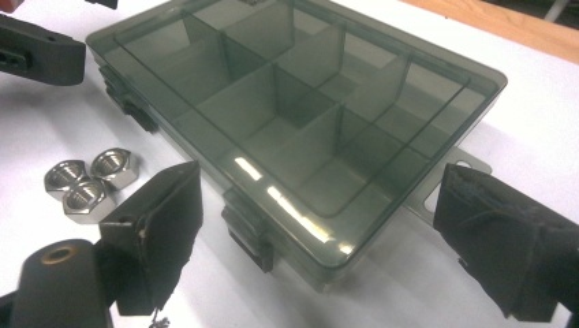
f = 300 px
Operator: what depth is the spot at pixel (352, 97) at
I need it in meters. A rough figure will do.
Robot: 0.15 meters
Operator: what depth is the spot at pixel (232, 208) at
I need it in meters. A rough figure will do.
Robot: 0.12 meters
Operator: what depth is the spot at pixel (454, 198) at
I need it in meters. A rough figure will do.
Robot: 0.08 meters
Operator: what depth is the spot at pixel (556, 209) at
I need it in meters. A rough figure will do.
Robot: 0.15 meters
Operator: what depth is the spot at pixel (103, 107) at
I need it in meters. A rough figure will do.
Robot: 0.21 meters
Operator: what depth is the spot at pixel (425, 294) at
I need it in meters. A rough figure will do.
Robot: 0.13 meters
